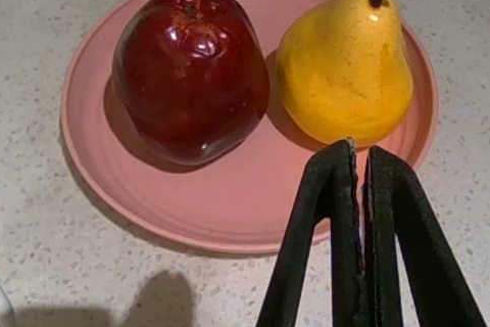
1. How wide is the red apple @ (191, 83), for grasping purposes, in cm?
About 6.8 centimeters
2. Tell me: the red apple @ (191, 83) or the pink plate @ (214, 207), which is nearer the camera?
The red apple
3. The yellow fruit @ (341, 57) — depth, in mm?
About 308 millimeters
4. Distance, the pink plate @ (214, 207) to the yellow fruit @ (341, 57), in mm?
About 97 millimeters
